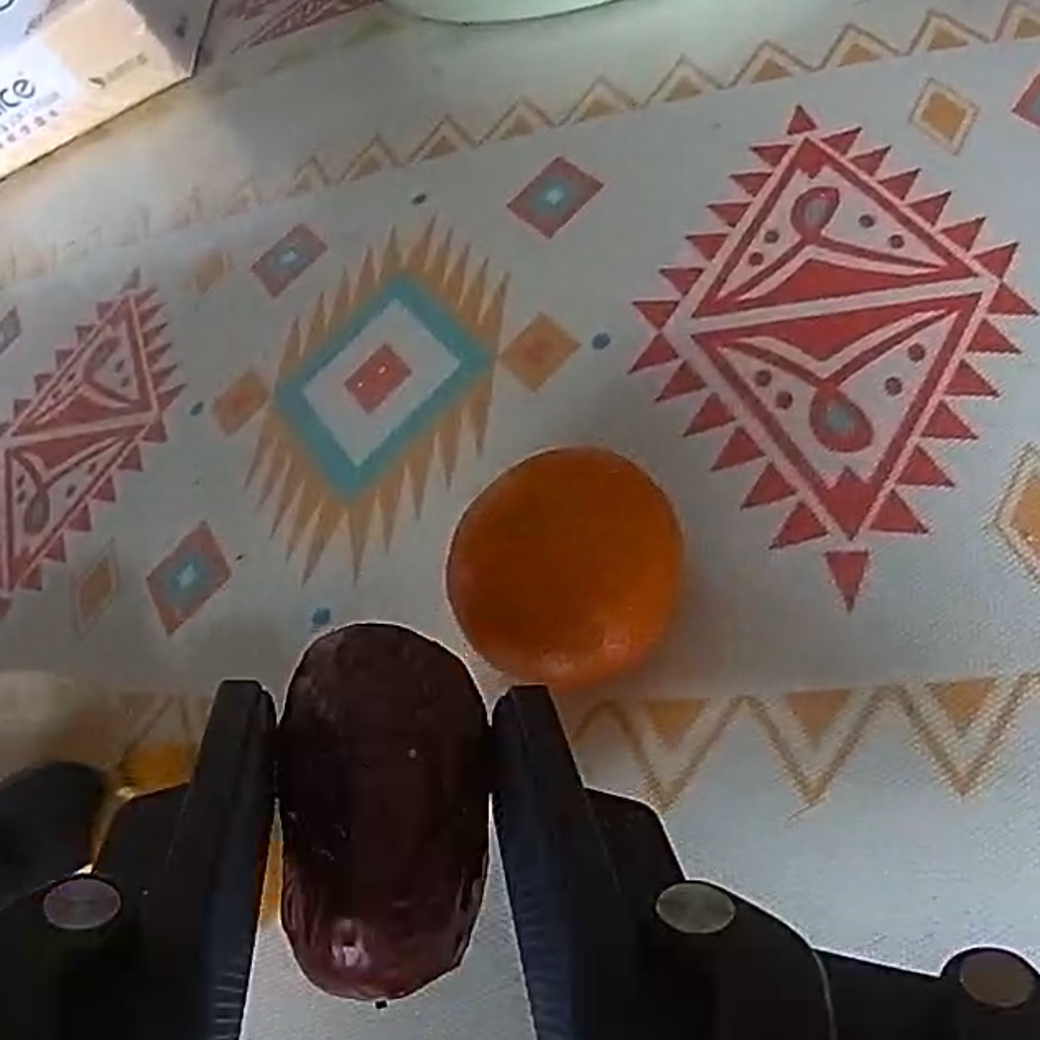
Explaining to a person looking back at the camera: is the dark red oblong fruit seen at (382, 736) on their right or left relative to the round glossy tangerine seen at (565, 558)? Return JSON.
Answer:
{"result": "right"}
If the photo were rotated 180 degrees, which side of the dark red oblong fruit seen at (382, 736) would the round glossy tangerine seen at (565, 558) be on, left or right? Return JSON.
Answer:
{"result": "left"}
